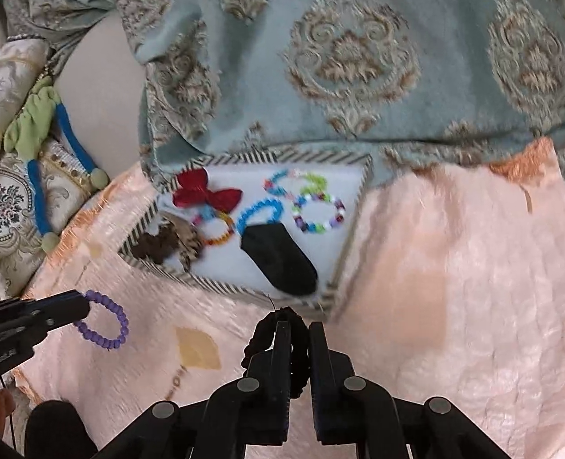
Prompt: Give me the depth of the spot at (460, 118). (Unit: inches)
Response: around 12.2 inches

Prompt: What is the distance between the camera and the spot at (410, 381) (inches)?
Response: around 6.9 inches

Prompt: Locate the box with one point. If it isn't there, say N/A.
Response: (220, 286)

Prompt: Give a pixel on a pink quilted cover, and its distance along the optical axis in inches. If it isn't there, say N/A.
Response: (469, 279), 8.7 inches

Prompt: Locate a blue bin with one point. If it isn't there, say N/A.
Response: N/A

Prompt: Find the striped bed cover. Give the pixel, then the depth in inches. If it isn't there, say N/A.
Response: N/A

